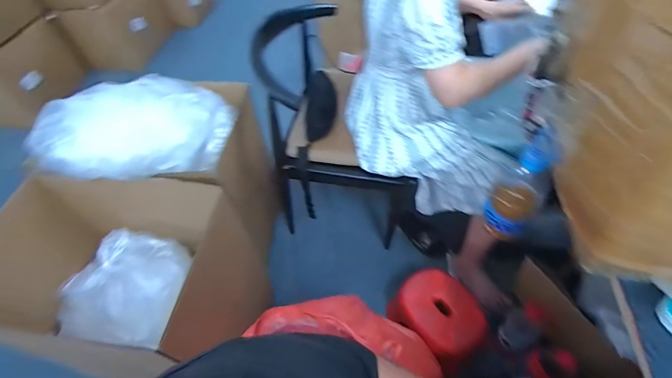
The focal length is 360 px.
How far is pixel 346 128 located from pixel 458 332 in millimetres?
684

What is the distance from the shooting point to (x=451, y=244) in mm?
1243

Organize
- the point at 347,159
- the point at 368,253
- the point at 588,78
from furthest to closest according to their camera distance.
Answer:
the point at 368,253, the point at 347,159, the point at 588,78

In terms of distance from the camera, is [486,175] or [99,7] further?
[99,7]

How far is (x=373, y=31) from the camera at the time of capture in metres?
0.839

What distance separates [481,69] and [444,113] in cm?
30.1

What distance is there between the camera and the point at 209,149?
102.6cm

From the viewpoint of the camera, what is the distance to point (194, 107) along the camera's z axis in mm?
895

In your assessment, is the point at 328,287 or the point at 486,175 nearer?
the point at 486,175

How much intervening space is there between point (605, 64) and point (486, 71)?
273 mm

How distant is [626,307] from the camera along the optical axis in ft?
1.650

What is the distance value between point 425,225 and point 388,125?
455 millimetres

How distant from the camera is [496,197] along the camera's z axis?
72.6cm

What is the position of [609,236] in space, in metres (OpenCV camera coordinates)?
(0.390, 0.068, 0.508)

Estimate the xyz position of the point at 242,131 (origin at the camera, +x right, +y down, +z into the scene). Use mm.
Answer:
(-272, -168, 1043)

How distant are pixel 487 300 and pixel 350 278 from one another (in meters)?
0.461

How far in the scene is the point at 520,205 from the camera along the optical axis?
70.6 centimetres

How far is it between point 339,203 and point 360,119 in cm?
39.3

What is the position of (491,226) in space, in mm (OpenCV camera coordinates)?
(333, 81, 764)

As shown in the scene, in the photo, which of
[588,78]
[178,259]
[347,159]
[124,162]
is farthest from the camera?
[347,159]

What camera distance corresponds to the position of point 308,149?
3.539 ft

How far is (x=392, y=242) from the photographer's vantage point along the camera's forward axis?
50.80 inches

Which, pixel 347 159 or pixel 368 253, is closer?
pixel 347 159
